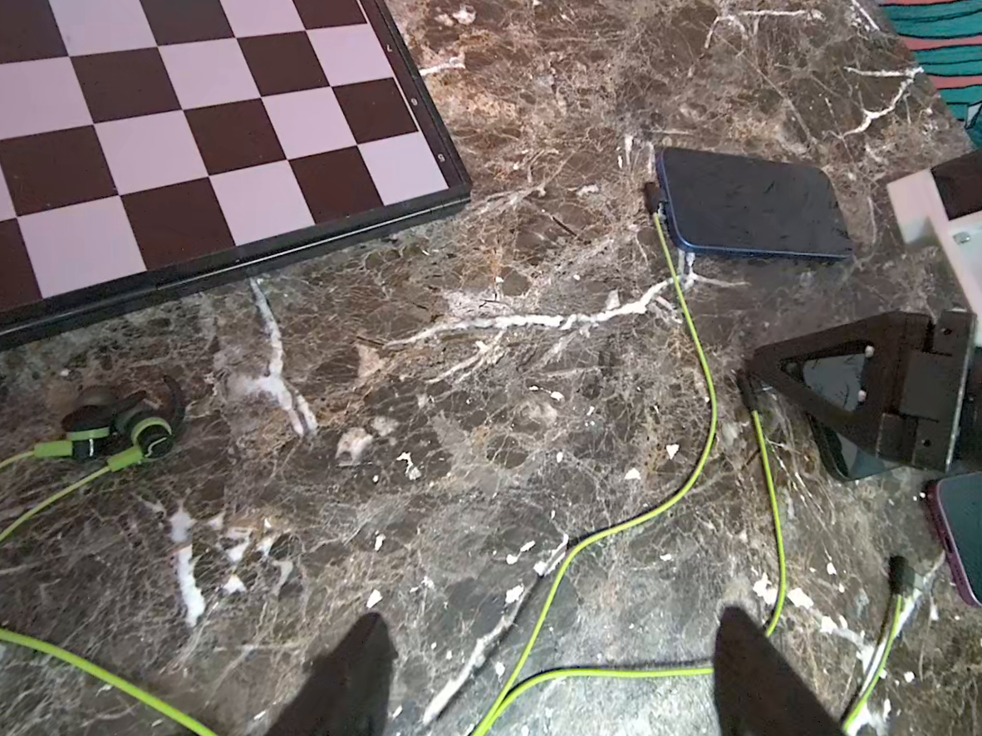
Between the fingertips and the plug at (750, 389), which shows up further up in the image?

the plug at (750, 389)

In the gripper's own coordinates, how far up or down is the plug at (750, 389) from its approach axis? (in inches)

down by 3.8 inches

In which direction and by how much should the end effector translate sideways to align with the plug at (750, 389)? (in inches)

right by 4.7 inches

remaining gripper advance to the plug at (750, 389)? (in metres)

~0.219 metres

